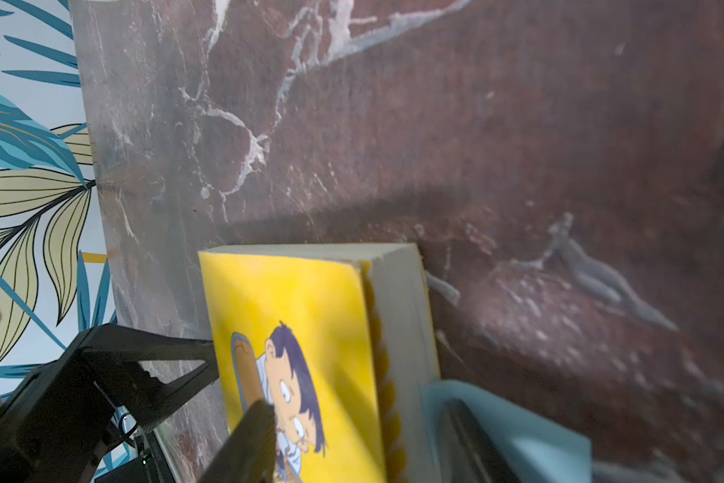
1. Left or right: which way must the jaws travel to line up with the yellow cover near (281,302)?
Left
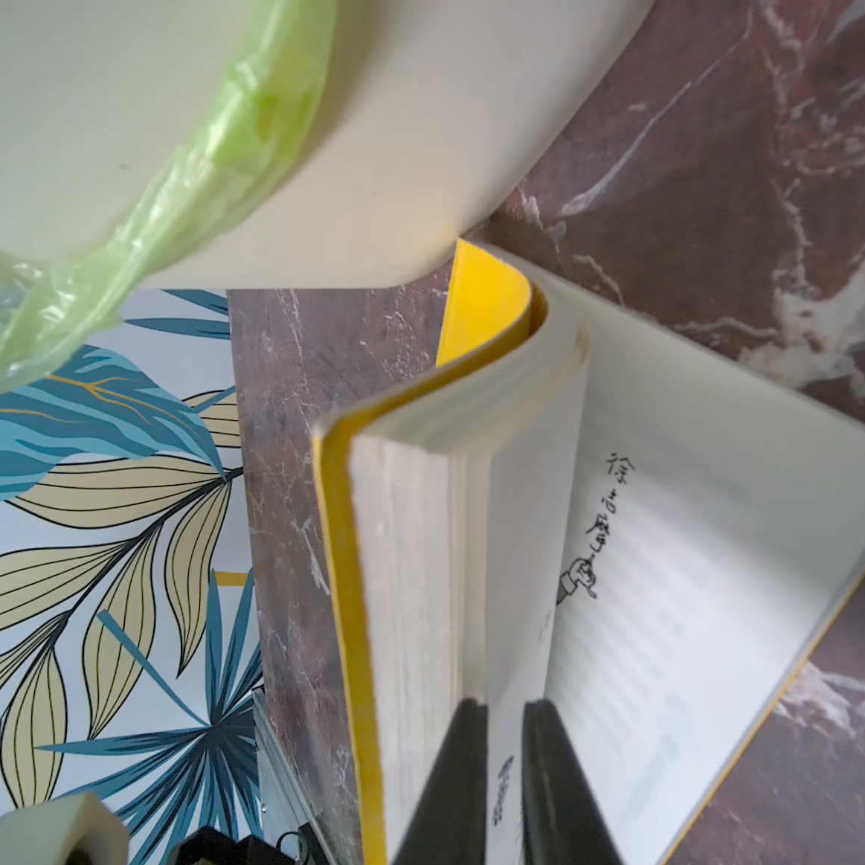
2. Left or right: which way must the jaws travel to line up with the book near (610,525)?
Right
